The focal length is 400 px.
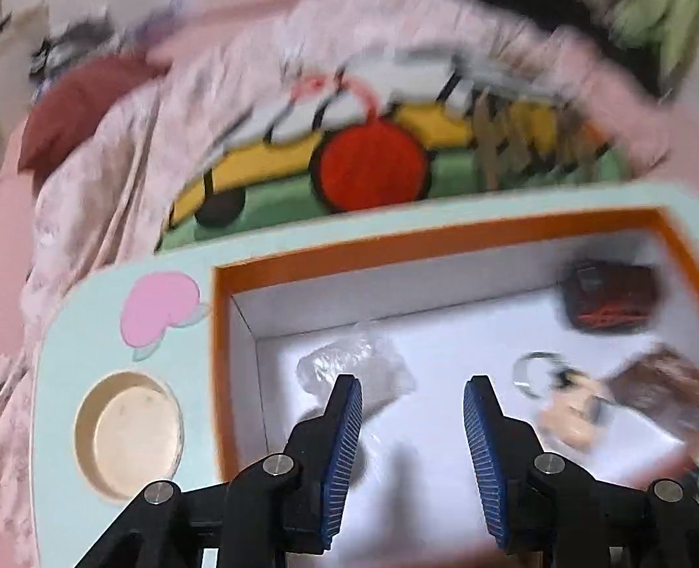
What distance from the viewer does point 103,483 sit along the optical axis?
0.17 metres

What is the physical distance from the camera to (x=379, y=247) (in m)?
0.18

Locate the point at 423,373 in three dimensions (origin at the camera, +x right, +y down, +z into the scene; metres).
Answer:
(0.038, 0.046, 0.203)

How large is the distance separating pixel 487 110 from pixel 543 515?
0.903 feet

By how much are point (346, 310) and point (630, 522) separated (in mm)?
167

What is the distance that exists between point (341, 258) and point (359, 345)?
2.22 inches

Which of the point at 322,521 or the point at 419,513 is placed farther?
the point at 419,513

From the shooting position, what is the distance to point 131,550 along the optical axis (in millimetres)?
55

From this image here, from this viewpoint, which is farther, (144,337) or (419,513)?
(144,337)

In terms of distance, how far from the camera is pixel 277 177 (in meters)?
0.26

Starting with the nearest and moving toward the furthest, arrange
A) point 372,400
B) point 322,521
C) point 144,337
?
point 322,521, point 372,400, point 144,337

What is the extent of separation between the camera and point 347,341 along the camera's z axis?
214 millimetres

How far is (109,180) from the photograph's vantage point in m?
0.49

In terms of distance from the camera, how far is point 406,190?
0.852ft

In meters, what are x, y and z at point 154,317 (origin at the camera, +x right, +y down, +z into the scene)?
(-0.123, 0.020, 0.231)

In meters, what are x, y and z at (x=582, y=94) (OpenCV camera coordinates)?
(0.367, -0.313, 0.520)

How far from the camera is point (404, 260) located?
18.7 cm

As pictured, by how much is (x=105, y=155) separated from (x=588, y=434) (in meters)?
0.63

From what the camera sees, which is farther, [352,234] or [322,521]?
[352,234]

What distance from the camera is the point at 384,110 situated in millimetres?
264

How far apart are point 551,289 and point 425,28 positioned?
1.603 feet

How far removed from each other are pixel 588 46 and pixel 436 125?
2.201 ft

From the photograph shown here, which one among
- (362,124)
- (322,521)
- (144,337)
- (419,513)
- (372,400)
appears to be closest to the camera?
(322,521)
